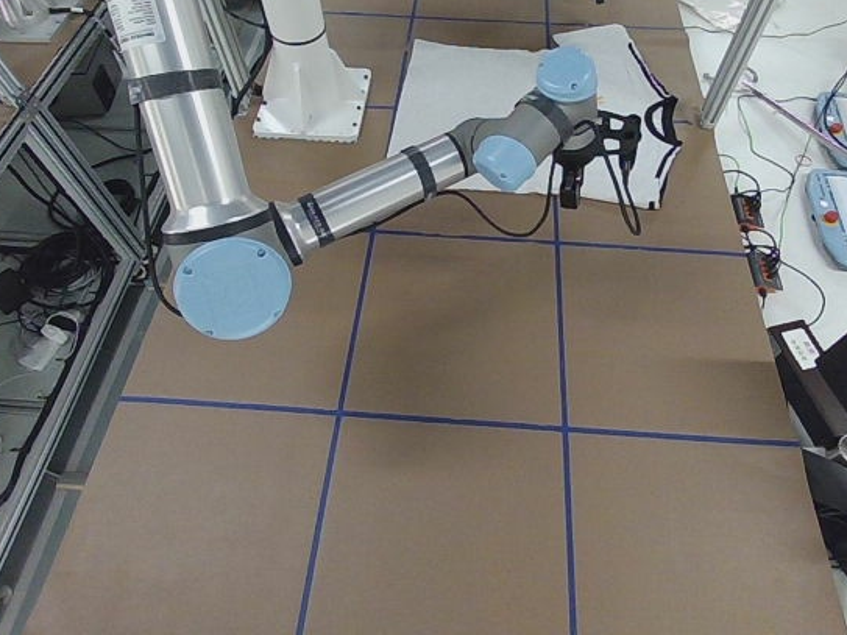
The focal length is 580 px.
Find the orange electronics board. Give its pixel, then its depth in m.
(749, 212), 1.380 m
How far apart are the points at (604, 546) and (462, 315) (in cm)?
46.3
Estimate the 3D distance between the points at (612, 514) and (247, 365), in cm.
68.9
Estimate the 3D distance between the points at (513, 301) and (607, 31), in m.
0.950
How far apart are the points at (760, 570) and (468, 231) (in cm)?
78.3
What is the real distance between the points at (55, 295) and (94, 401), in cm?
39.2
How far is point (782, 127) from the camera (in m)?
1.599
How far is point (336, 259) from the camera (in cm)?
121.6
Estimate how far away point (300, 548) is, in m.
0.899
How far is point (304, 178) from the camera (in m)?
1.344
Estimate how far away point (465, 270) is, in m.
1.197
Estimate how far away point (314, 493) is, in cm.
94.6
